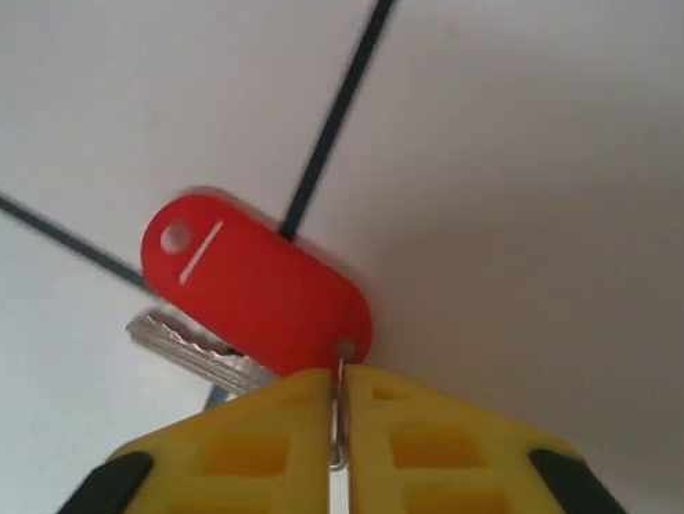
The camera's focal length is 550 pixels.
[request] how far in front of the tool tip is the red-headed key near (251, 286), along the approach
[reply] Close to 1.8 cm.
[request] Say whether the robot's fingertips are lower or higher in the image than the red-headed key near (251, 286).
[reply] The robot's fingertips are lower in the image.
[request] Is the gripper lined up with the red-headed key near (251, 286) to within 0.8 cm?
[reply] No.
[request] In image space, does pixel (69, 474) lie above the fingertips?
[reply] No.
